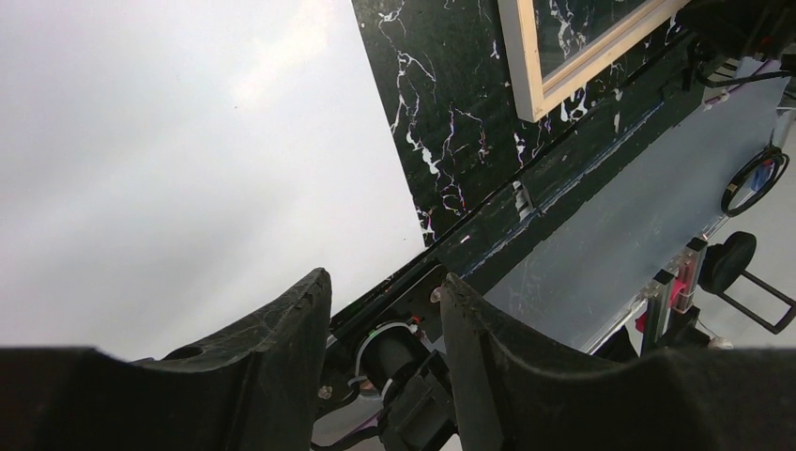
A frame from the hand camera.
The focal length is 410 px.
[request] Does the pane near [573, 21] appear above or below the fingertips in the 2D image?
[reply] above
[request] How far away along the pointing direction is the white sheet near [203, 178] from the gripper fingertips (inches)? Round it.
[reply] about 4 inches
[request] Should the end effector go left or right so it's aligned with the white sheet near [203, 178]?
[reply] left
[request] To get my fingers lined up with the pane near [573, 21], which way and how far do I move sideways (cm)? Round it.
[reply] 17 centimeters to the right
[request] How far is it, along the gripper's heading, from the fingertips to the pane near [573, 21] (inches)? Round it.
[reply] about 12 inches
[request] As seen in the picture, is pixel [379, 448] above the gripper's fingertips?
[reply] no
